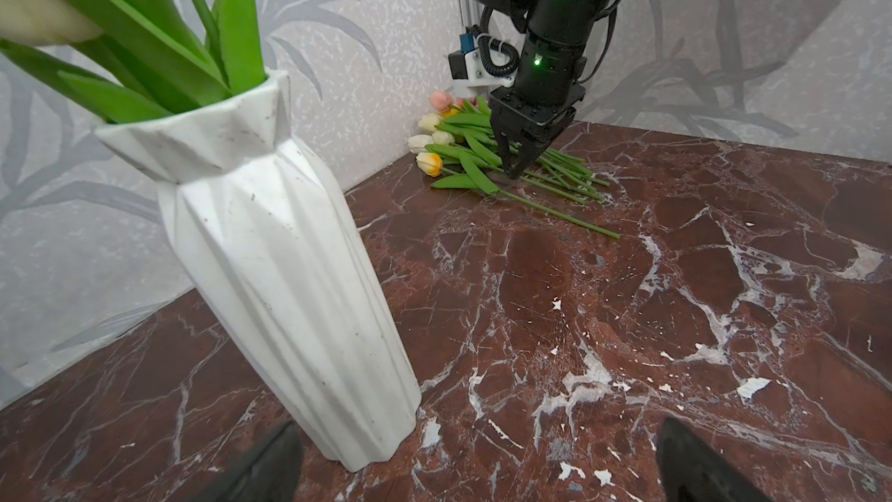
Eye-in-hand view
the white vase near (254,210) ahead of fingertips along the tool axis	0.075 meters
EE vertical move in image to aim at the white vase	up
required lateral move for the white vase	left
